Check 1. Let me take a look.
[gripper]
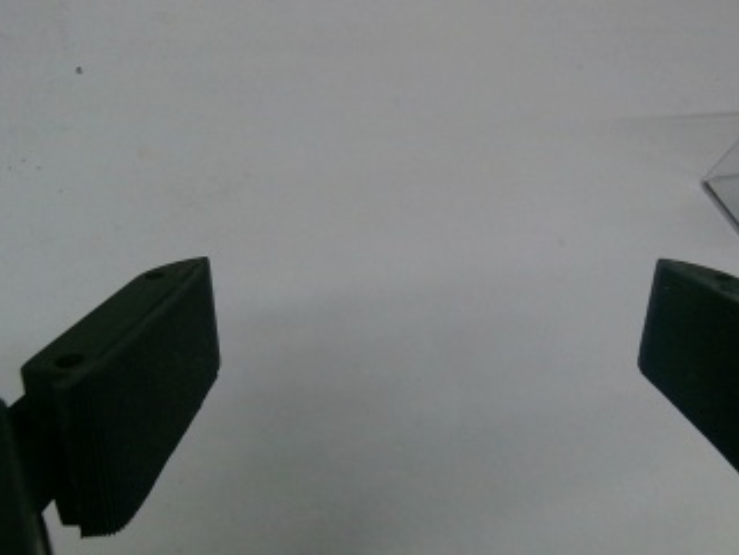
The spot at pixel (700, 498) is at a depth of 16.0 centimeters.
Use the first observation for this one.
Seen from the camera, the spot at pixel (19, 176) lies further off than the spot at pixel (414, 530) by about 5.2 centimeters.
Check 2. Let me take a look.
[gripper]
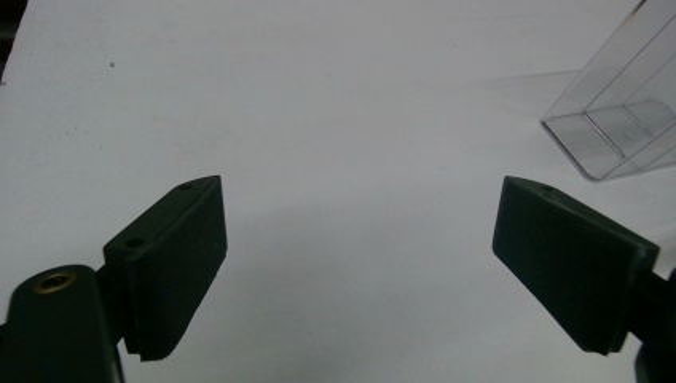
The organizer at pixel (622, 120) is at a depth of 20.1 centimeters.
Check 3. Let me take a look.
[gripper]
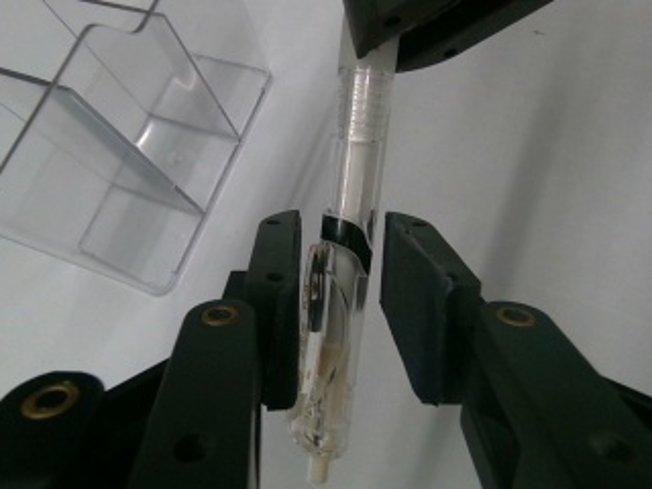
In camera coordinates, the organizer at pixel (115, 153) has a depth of 14.0 centimeters.
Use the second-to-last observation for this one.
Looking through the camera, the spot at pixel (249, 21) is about 27.7 centimeters away.
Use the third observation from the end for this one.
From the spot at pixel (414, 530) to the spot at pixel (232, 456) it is 5.9 centimeters.
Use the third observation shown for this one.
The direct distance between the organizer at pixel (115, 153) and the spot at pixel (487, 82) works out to 16.5 centimeters.
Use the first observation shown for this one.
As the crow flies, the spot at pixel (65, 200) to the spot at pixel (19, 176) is 2.1 centimeters.
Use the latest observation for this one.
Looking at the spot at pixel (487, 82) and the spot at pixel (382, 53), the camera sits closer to the spot at pixel (382, 53).
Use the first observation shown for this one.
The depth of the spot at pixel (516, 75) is 27.6 centimeters.
